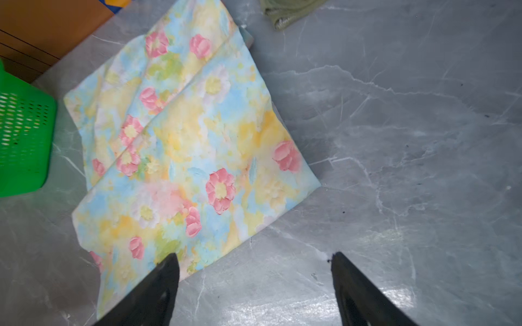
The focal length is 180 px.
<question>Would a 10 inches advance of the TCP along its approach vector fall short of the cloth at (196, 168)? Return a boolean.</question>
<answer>False</answer>
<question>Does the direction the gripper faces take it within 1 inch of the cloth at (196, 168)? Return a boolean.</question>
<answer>False</answer>
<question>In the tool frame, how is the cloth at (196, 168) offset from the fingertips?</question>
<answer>Left: 3.0 inches, down: 1.4 inches and forward: 6.1 inches</answer>
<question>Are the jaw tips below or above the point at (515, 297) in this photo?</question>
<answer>Above</answer>
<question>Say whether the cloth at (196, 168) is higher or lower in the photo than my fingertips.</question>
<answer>Higher</answer>
